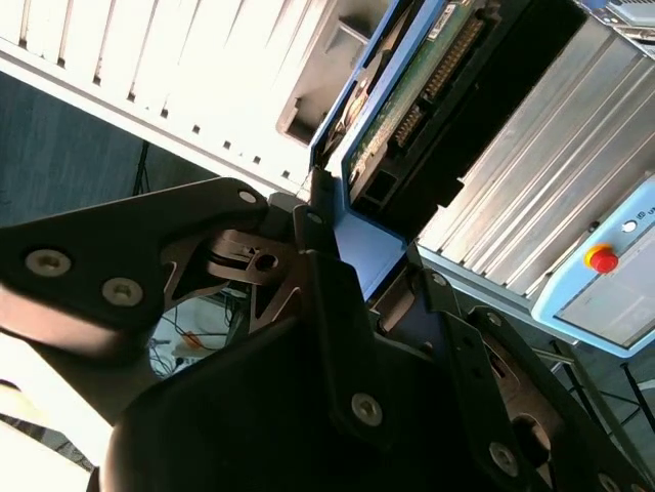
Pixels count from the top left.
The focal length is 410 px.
- depth from camera for the point at column 493, row 175
- The distance between the lens and the point at column 493, row 175 is 20.1 inches.
- Camera distance of the point at column 263, row 59?
- The point at column 263, row 59 lies at roughly 17.5 inches from the camera.
- i need the depth for the point at column 93, row 231
- The point at column 93, row 231 lies at roughly 3.0 inches from the camera.
- Would you say the point at column 538, row 145 or the point at column 345, row 159 is farther from the camera?
- Out of the point at column 538, row 145 and the point at column 345, row 159, the one further from the camera is the point at column 538, row 145.
- Now find how far the point at column 263, row 59 is from the point at column 493, row 175.
- distance from the point at column 493, row 175 to the point at column 263, row 59 is roughly 12.2 inches
- What is the direct line distance between the point at column 471, row 197 and the point at column 93, row 231?
- distance from the point at column 471, row 197 to the point at column 93, row 231 is roughly 20.1 inches
- Which object lies further away from the lens, the point at column 471, row 197 or the point at column 651, row 363?
- Looking at the point at column 471, row 197 and the point at column 651, row 363, the one further back is the point at column 651, row 363.
